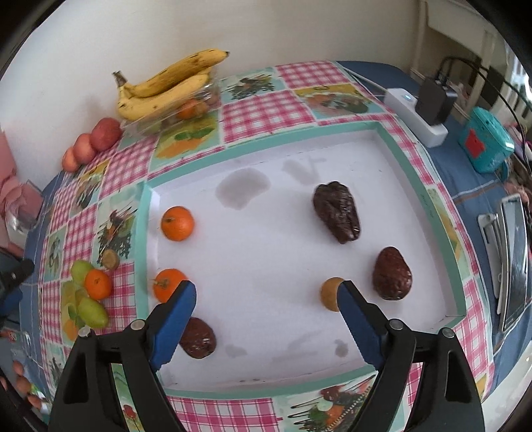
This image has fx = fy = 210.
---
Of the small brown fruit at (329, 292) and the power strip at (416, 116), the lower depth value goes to the small brown fruit.
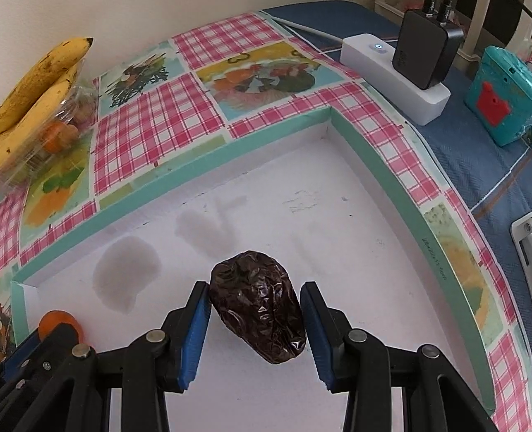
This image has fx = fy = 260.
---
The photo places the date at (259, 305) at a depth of 103 millimeters.
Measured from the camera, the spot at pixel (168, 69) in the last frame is 254 millimeters away.
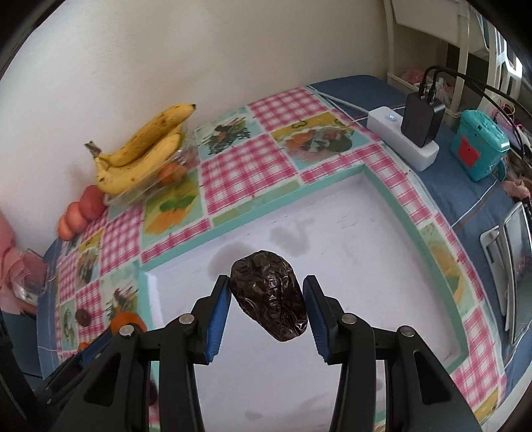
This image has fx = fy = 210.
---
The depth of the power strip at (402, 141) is 211 millimeters.
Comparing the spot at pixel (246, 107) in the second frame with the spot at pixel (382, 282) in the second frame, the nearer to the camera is the spot at pixel (382, 282) in the second frame.
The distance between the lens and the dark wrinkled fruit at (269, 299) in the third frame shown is 99 millimeters.
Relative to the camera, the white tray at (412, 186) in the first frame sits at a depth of 169 millimeters.
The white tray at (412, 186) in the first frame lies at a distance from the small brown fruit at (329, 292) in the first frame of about 142 millimeters.
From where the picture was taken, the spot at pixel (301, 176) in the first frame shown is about 211 millimeters away.
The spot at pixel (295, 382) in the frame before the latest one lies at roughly 120 millimeters from the camera.
